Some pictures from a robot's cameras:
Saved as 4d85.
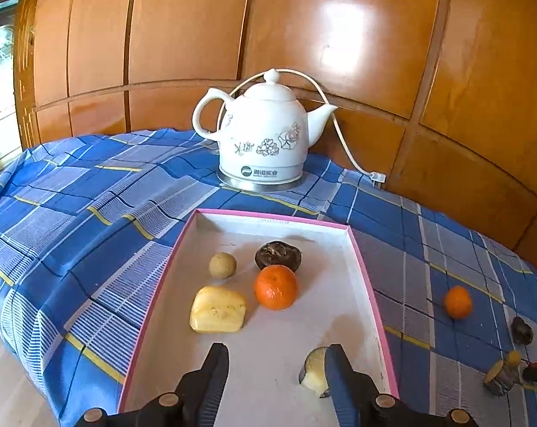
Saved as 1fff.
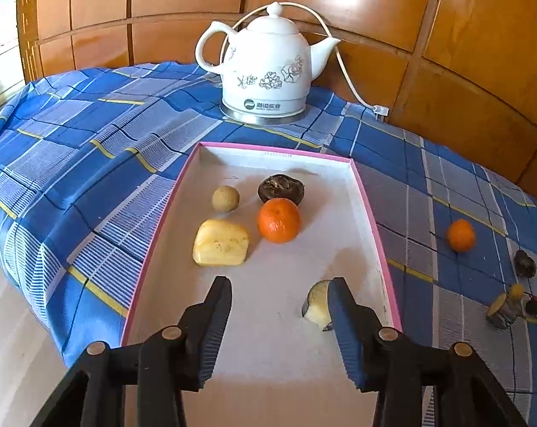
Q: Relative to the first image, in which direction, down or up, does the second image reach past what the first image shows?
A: Down.
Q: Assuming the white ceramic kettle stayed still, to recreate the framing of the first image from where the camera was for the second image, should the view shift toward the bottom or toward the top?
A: Toward the top.
